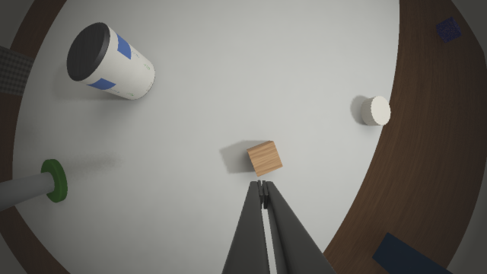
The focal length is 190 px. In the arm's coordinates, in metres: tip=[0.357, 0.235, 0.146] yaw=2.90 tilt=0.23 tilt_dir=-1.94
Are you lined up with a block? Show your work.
Block: at (265, 157)
Going straight down, the gripper lands at: (248, 157)
Error right in the image ≈ 0.018 m
Error up in the image ≈ 0.005 m
Image right, in the arm's axes = (cos(yaw), sin(yaw)) = (cos(2.90), sin(2.90)) = (-0.971, 0.239)
Image up, in the arm's axes = (-sin(yaw), cos(yaw)) = (-0.239, -0.971)
Move = error right · image right + error up · image up = 0.018 · (-0.971, 0.239) + 0.005 · (-0.239, -0.971) = (-0.019, -0.001) m
Target = tip + move = (0.357, 0.235) + (-0.019, -0.001) = (0.338, 0.234) m
Distance to move = √((-0.019)² + (-0.001)²) = 0.019 m
Lined up (within 0.02 m)? 0.019 < 0.02, so yes
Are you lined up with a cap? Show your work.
Cap: at (375, 111)
Going straight down, the gripper lands at: (248, 157)
Error right in the image ≈ 0.187 m
Error up in the image ≈ 0.069 m
Image right, in the arm's axes = (cos(yaw), sin(yaw)) = (cos(2.90), sin(2.90)) = (-0.971, 0.239)
Image up, in the arm's axes = (-sin(yaw), cos(yaw)) = (-0.239, -0.971)
Move = error right · image right + error up · image up = 0.187 · (-0.971, 0.239) + 0.069 · (-0.239, -0.971) = (-0.198, -0.022) m
Target = tip + move = (0.357, 0.235) + (-0.198, -0.022) = (0.159, 0.213) m
Distance to move = √((-0.198)² + (-0.022)²) = 0.199 m
Lined up (within 0.02 m)? 0.199 ≥ 0.02, so no
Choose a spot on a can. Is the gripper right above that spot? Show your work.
Can: at (109, 63)
Going straight down, the gripper lands at: (248, 157)
Error right in the image ≈ -0.142 m
Error up in the image ≈ 0.098 m
Image right, in the arm's axes = (cos(yaw), sin(yaw)) = (cos(2.90), sin(2.90)) = (-0.971, 0.239)
Image up, in the arm's axes = (-sin(yaw), cos(yaw)) = (-0.239, -0.971)
Move = error right · image right + error up · image up = -0.142 · (-0.971, 0.239) + 0.098 · (-0.239, -0.971) = (0.114, -0.129) m
Target = tip + move = (0.357, 0.235) + (0.114, -0.129) = (0.471, 0.106) m
Distance to move = √(0.114² + (-0.129)²) = 0.172 m
Lined up (within 0.02 m)? 0.172 ≥ 0.02, so no
